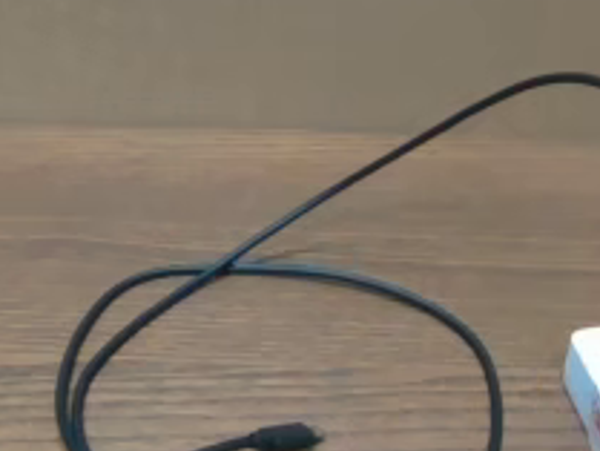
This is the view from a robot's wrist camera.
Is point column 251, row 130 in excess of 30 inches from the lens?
no

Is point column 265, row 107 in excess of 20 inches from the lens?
yes

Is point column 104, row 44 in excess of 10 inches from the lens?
yes

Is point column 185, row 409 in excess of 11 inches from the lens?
yes

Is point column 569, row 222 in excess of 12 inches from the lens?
yes

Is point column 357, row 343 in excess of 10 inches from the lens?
yes

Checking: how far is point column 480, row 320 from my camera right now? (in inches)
17.9 inches

